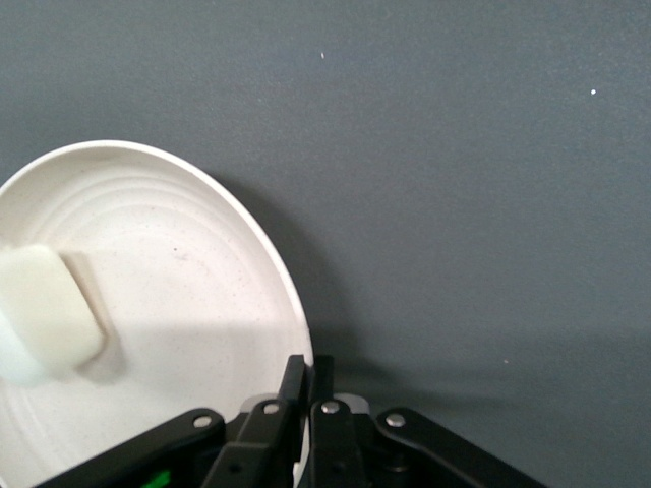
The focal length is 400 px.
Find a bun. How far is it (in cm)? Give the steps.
Pixel: (46, 326)
Edges: (52, 251), (52, 378)
Span in pixels = 378 − 251 = 127 px
True span ≈ 5.7 cm
Distance = focal length × true span ÷ span in pixels = 400 × 5.7 ÷ 127 = 18.0 cm
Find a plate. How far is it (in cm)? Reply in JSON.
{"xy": [173, 244], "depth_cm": 17.6}
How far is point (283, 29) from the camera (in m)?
0.178
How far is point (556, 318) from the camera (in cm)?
15.6
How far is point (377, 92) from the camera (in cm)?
16.8
